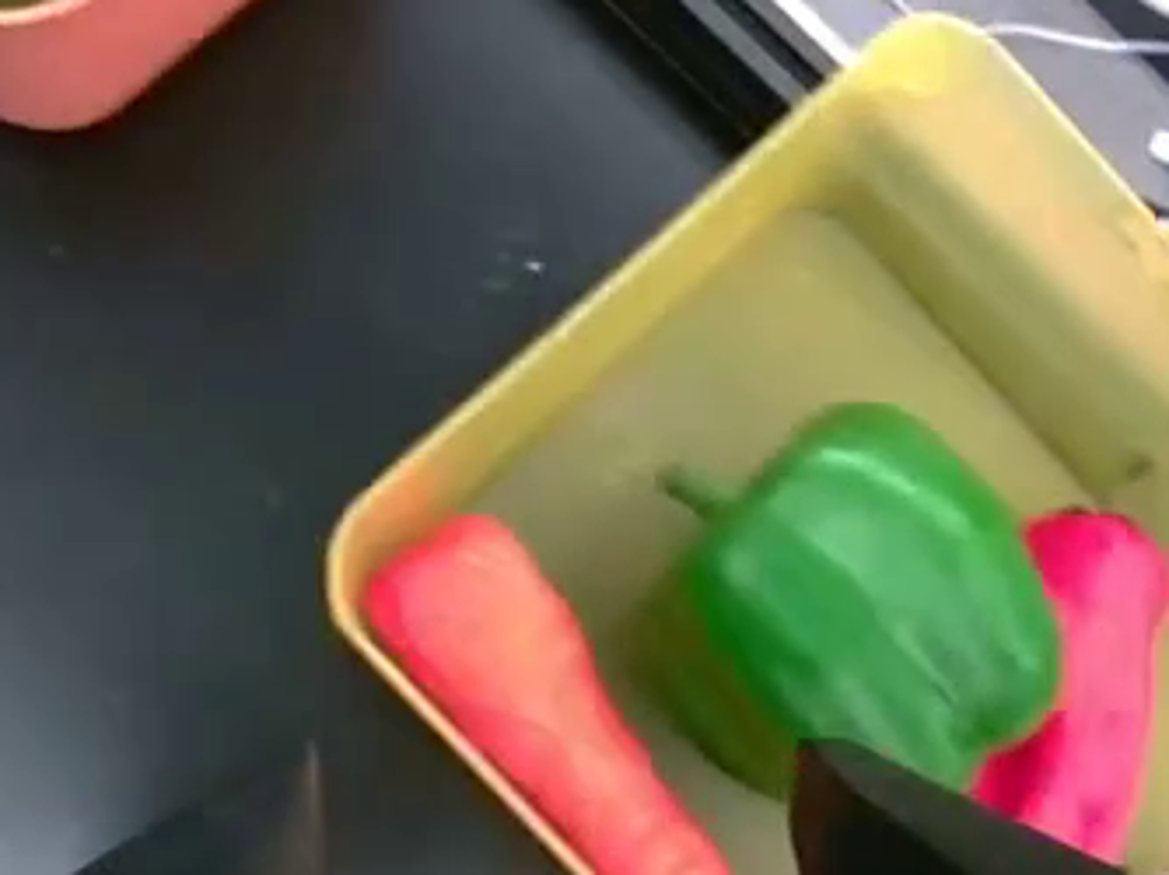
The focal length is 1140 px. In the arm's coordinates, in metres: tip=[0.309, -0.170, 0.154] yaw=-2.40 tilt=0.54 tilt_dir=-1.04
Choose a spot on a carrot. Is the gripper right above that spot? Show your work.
Carrot: at (572, 754)
Where the gripper would land: (436, 797)
Error right in the picture ≈ 0.025 m
Error up in the picture ≈ 0.008 m
Picture right, in the arm's axes = (cos(yaw), sin(yaw)) = (cos(-2.40), sin(-2.40)) = (-0.737, -0.675)
Picture up, in the arm's axes = (-sin(yaw), cos(yaw)) = (0.675, -0.737)
Move = error right × picture right + error up × picture up = 0.025 × (-0.737, -0.675) + 0.008 × (0.675, -0.737) = (-0.013, -0.023) m
Target = tip + move = (0.309, -0.170) + (-0.013, -0.023) = (0.296, -0.193) m
Length of the move = √((-0.013)² + (-0.023)²) = 0.026 m
Lined up (within 0.02 m)? 0.026 ≥ 0.02, so no
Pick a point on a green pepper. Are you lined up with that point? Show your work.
Green pepper: at (869, 614)
Where the gripper would land: (436, 797)
Error right in the picture ≈ 0.076 m
Error up in the picture ≈ 0.034 m
Picture right, in the arm's axes = (cos(yaw), sin(yaw)) = (cos(-2.40), sin(-2.40)) = (-0.737, -0.675)
Picture up, in the arm's axes = (-sin(yaw), cos(yaw)) = (0.675, -0.737)
Move = error right × picture right + error up × picture up = 0.076 × (-0.737, -0.675) + 0.034 × (0.675, -0.737) = (-0.033, -0.076) m
Target = tip + move = (0.309, -0.170) + (-0.033, -0.076) = (0.276, -0.246) m
Length of the move = √((-0.033)² + (-0.076)²) = 0.083 m
Lined up (within 0.02 m)? 0.083 ≥ 0.02, so no
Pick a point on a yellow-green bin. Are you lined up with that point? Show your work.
Yellow-green bin: at (960, 92)
Where the gripper would land: (436, 797)
Error right in the picture ≈ 0.108 m
Error up in the picture ≈ 0.151 m
Picture right, in the arm's axes = (cos(yaw), sin(yaw)) = (cos(-2.40), sin(-2.40)) = (-0.737, -0.675)
Picture up, in the arm's axes = (-sin(yaw), cos(yaw)) = (0.675, -0.737)
Move = error right × picture right + error up × picture up = 0.108 × (-0.737, -0.675) + 0.151 × (0.675, -0.737) = (0.022, -0.184) m
Target = tip + move = (0.309, -0.170) + (0.022, -0.184) = (0.331, -0.354) m
Length of the move = √(0.022² + (-0.184)²) = 0.185 m
Lined up (within 0.02 m)? 0.185 ≥ 0.02, so no
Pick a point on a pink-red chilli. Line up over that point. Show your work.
Pink-red chilli: at (1090, 701)
Where the gripper would land: (436, 797)
Error right in the picture ≈ 0.146 m
Error up in the picture ≈ 0.021 m
Picture right, in the arm's axes = (cos(yaw), sin(yaw)) = (cos(-2.40), sin(-2.40)) = (-0.737, -0.675)
Picture up, in the arm's axes = (-sin(yaw), cos(yaw)) = (0.675, -0.737)
Move = error right × picture right + error up × picture up = 0.146 × (-0.737, -0.675) + 0.021 × (0.675, -0.737) = (-0.093, -0.114) m
Target = tip + move = (0.309, -0.170) + (-0.093, -0.114) = (0.216, -0.284) m
Length of the move = √((-0.093)² + (-0.114)²) = 0.147 m
Lined up already (within 0.02 m)? 0.147 ≥ 0.02, so no
